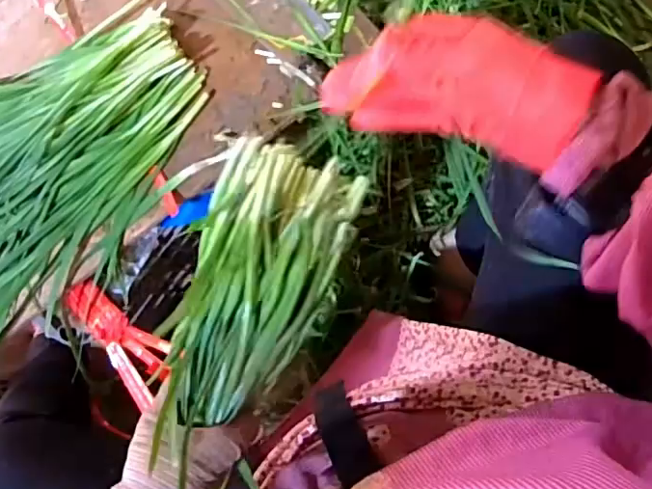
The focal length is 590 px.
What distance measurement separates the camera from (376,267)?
0.791 meters

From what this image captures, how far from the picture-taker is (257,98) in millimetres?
642

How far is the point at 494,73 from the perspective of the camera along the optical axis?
12.42 inches

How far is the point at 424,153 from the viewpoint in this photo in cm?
79.4

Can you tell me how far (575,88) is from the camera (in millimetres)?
304

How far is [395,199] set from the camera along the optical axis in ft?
2.553

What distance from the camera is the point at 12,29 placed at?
68.5 centimetres

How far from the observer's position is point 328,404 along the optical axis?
1.632 ft

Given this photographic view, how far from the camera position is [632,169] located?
0.305 meters
